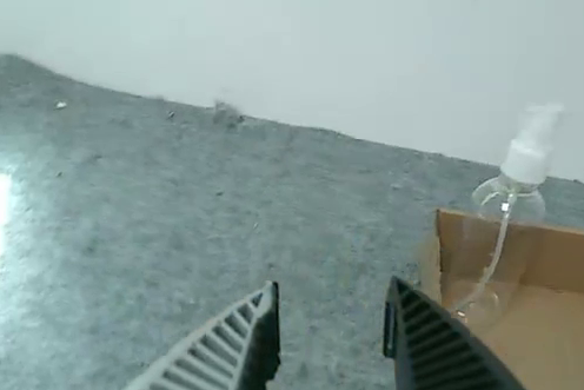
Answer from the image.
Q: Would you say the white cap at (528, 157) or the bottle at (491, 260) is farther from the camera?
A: bottle
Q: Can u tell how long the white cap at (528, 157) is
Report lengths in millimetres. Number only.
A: 39
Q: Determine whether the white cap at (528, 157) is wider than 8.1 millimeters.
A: yes
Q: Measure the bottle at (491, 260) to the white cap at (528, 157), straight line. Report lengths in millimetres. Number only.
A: 71
